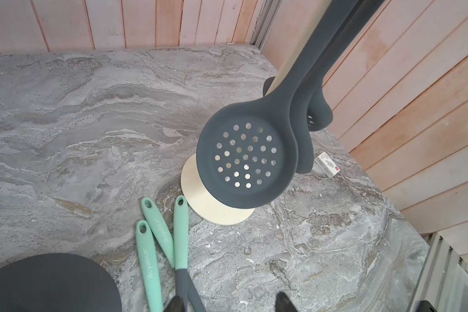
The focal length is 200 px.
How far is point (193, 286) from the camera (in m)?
0.256
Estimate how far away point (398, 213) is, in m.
0.500
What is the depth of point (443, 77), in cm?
42.3
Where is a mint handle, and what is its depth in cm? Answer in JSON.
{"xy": [155, 219], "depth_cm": 27.7}
